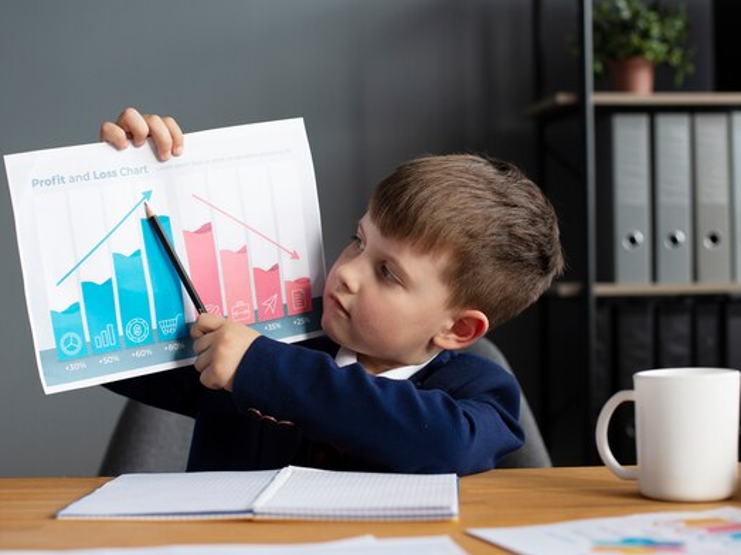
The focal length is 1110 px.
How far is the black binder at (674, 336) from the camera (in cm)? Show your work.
Opposite edges: (673, 298), (674, 367)
Physical span ~ 14.7 cm
Apparent span = sqrt((674 - 673)**2 + (367 - 298)**2) = 69 px
Depth = focal length * physical span / apparent span = 1110 * 14.7 / 69 = 236.5 cm
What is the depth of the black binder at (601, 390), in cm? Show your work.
Opposite edges: (595, 296), (595, 462)
Physical span ~ 35.3 cm
Apparent span = 462 - 296 = 166 px
Depth = focal length * physical span / apparent span = 1110 * 35.3 / 166 = 236.0 cm
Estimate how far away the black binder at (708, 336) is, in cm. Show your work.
Opposite edges: (709, 296), (708, 366)
Physical span ~ 15.0 cm
Apparent span = sqrt((709 - 708)**2 + (366 - 296)**2) = 70 px
Depth = focal length * physical span / apparent span = 1110 * 15.0 / 70 = 237.9 cm
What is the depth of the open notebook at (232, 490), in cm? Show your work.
Opposite edges: (88, 492), (459, 492)
Physical span ~ 27.9 cm
Apparent span = 459 - 88 = 371 px
Depth = focal length * physical span / apparent span = 1110 * 27.9 / 371 = 83.5 cm
